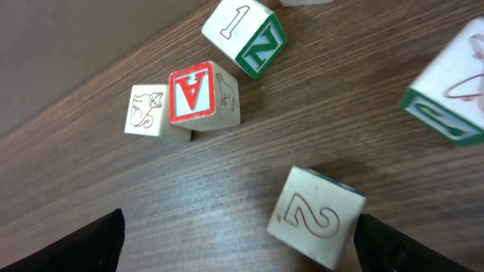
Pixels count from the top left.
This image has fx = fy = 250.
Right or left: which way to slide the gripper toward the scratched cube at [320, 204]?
right

